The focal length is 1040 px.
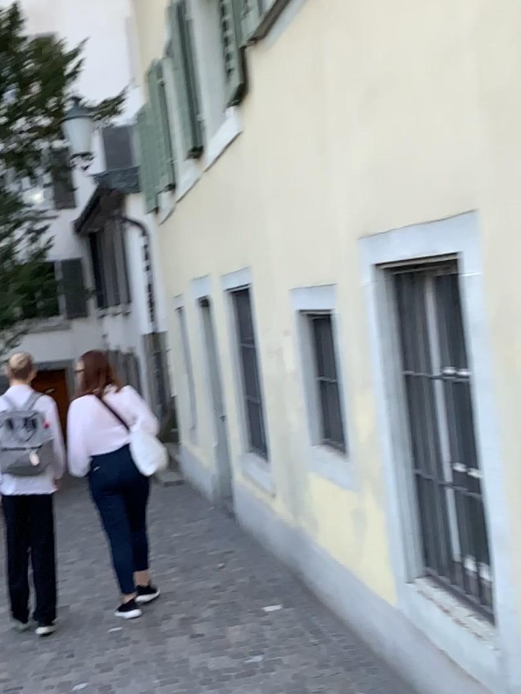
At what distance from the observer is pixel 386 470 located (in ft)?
14.8

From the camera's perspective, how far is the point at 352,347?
16.0ft

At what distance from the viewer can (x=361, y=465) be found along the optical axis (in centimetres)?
490

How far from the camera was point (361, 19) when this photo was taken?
13.7 feet

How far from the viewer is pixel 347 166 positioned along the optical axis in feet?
14.9

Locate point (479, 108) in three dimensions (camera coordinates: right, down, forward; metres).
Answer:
(0.64, -0.70, 3.12)

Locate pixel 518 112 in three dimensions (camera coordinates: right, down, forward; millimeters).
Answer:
(695, -631, 2865)

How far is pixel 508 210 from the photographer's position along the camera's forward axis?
2981 mm

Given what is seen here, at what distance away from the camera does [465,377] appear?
3.74 m

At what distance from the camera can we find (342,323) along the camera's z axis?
501 centimetres

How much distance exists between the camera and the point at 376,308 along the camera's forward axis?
450 centimetres
